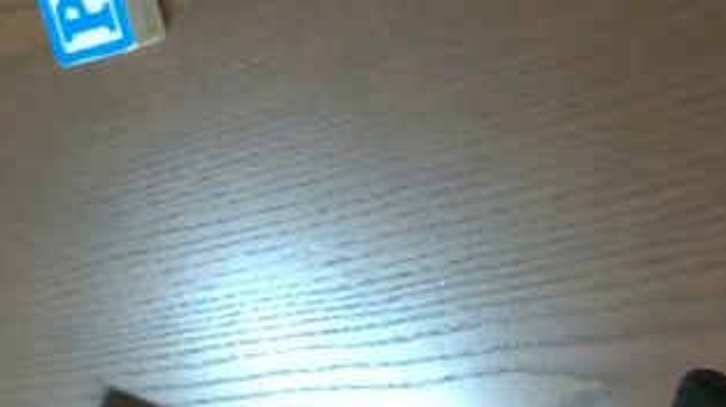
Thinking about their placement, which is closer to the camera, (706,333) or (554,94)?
(554,94)

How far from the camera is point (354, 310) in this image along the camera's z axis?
11.72 inches

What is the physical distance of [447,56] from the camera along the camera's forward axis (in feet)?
0.86

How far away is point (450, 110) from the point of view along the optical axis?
0.27 m

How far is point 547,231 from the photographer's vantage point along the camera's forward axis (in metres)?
0.28

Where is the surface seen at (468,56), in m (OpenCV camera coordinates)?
(0.036, -0.051, 0.262)

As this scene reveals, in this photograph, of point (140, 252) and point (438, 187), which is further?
point (140, 252)

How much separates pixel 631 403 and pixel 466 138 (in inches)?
4.70

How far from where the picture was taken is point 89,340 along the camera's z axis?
31.6 centimetres

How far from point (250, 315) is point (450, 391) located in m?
0.08

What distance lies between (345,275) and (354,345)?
1.17 inches

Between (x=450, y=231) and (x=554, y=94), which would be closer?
(x=554, y=94)

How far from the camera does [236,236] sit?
0.29 meters

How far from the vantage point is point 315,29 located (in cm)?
26.4

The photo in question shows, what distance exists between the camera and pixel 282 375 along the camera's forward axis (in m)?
0.31

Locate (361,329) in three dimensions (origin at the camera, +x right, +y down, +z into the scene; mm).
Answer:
(-1, 49, 300)

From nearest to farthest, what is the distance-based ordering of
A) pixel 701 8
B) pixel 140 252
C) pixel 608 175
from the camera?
pixel 701 8
pixel 608 175
pixel 140 252

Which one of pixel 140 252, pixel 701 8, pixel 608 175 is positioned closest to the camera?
pixel 701 8

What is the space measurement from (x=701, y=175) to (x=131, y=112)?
8.05 inches

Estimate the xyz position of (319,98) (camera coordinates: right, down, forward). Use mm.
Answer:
(-16, -38, 272)

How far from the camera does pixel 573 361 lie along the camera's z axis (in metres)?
0.29

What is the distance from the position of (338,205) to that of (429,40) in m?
0.07

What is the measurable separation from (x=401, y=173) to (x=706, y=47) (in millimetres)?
108
